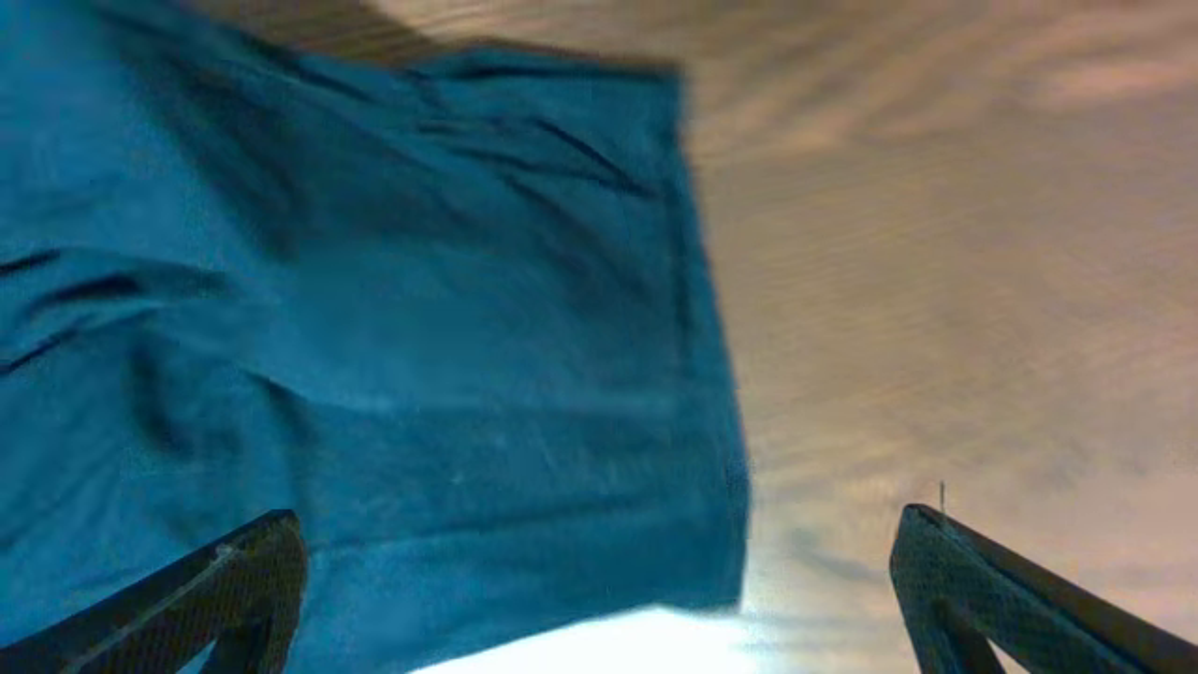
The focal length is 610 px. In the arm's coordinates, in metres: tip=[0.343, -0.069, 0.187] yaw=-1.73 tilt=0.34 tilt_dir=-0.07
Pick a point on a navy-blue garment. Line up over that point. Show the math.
Navy-blue garment: at (360, 321)
Going straight down, the gripper lands at: (608, 371)
Gap right in the picture ≈ -0.119 m
Gap up in the picture ≈ 0.024 m
Picture right, in the arm's axes = (cos(yaw), sin(yaw)) = (cos(-1.73), sin(-1.73)) = (-0.159, -0.987)
Picture up, in the arm's axes = (-sin(yaw), cos(yaw)) = (0.987, -0.159)
Move = gap right × picture right + gap up × picture up = -0.119 × (-0.159, -0.987) + 0.024 × (0.987, -0.159) = (0.043, 0.114) m
Target = tip + move = (0.343, -0.069) + (0.043, 0.114) = (0.386, 0.045) m
Distance to move = √(0.043² + 0.114²) = 0.122 m
Lined up before moving (within 0.02 m)? 0.122 ≥ 0.02, so no
